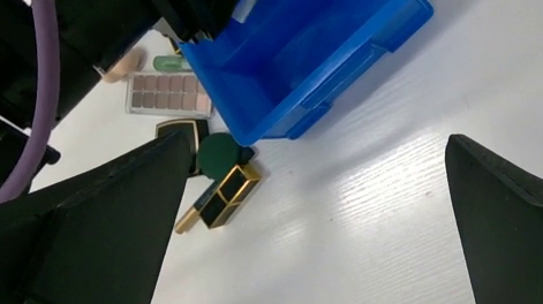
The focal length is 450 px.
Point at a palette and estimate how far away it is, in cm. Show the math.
Pixel: (163, 95)
Edges: (168, 116), (171, 74)
Apparent size = sqrt((171 - 168)**2 + (116 - 74)**2) = 42 px
Physical size ~ 4.9 cm
Distance = focal length * physical size / apparent size = 450 * 4.9 / 42 = 52.5 cm
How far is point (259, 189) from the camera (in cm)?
47.1
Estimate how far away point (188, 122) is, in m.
0.501
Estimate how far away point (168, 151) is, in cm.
13.4
